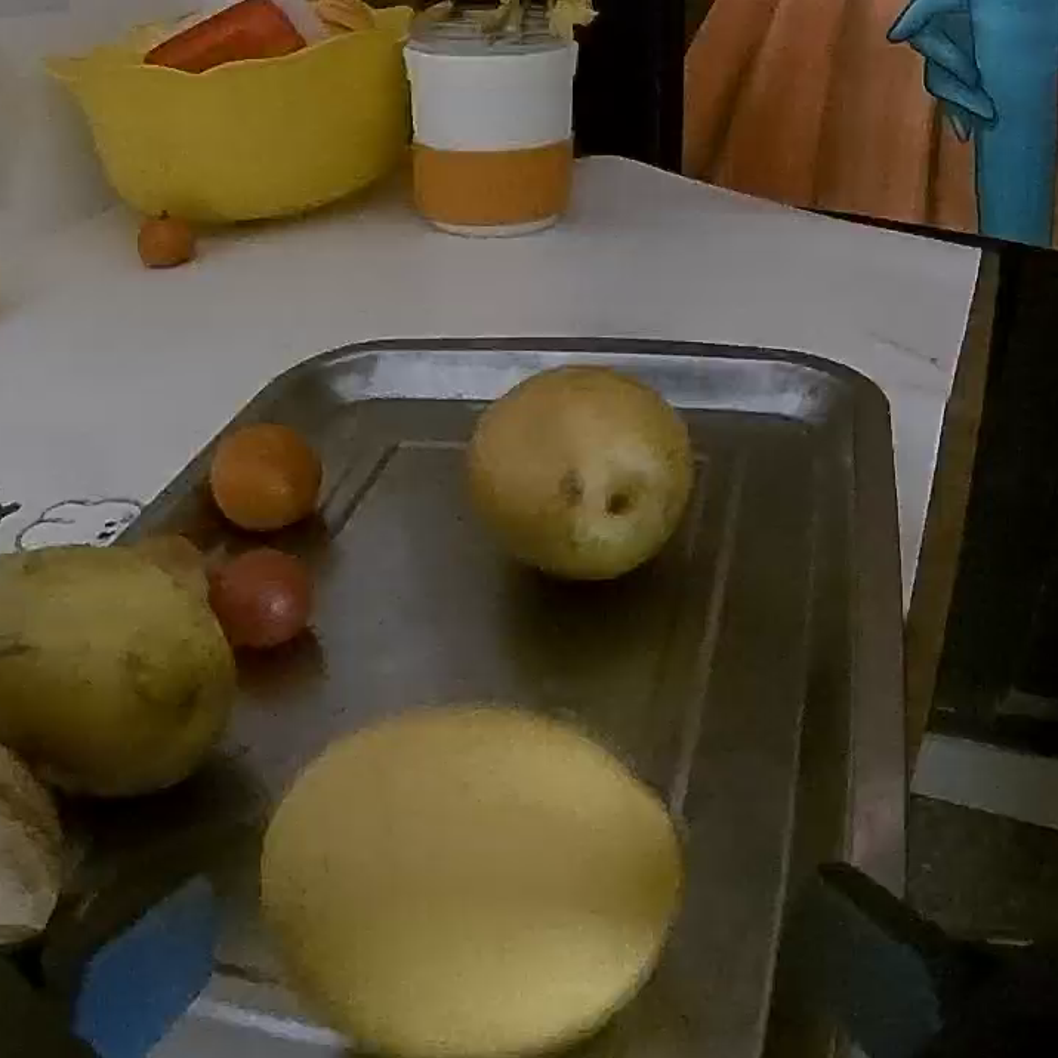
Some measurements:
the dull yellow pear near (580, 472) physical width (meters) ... 0.05
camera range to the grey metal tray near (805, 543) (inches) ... 11
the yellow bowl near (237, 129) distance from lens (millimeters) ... 478
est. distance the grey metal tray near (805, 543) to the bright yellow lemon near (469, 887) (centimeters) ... 18
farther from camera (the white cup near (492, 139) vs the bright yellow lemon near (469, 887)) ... white cup
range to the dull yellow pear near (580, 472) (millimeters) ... 243
